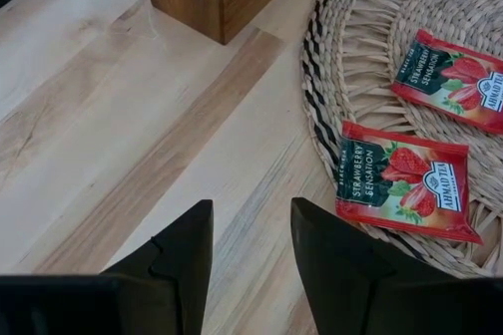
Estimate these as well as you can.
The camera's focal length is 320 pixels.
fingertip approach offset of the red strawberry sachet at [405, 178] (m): 0.072
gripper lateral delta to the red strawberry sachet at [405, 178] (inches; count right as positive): +3.7
